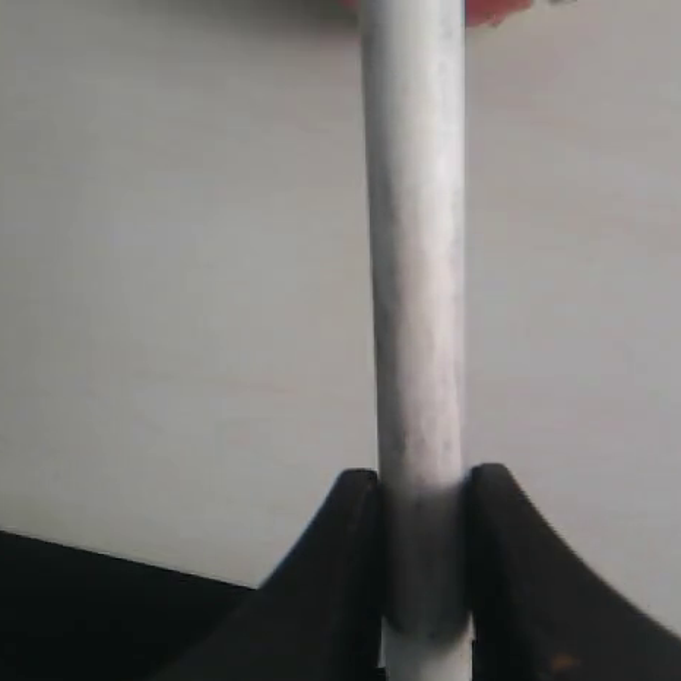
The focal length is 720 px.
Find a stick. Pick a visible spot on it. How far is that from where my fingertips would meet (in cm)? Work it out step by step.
Where the fingertips would meet: at (421, 525), depth ≈ 12.0 cm
Stick: at (411, 37), depth ≈ 8.8 cm
Forward = object depth − fingertip depth = 8.8 − 12.0 = -3.2 cm
Right of the fingertips ≈ -0.2 cm
Down from the fingertips ≈ -6.8 cm
Total distance = √(forward² + right² + down²) = √((-3.2)² + (-0.2)² + (-6.8)²) = 7.5 cm
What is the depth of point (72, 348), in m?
0.29
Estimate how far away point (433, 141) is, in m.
0.09
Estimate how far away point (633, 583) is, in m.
0.27
